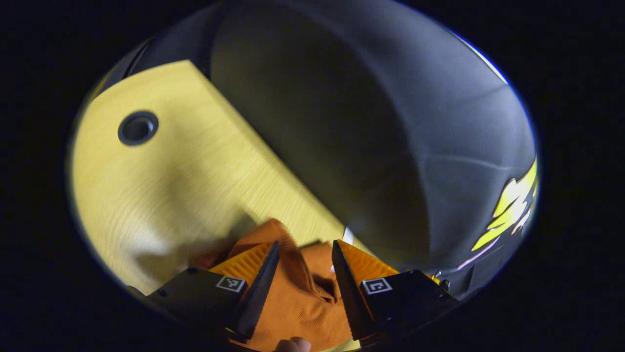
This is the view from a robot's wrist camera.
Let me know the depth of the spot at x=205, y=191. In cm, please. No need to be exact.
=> About 14 cm.
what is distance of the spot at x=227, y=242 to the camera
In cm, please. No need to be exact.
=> About 14 cm.
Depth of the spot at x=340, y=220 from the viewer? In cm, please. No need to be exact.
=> About 30 cm.
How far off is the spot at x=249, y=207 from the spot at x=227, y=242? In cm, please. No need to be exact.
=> About 6 cm.
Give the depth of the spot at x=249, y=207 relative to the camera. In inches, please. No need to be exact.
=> About 7 in.
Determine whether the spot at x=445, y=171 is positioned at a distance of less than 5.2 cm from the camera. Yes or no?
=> No.
